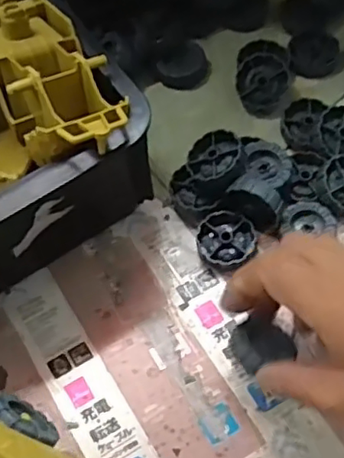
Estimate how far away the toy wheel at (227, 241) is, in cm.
41.3
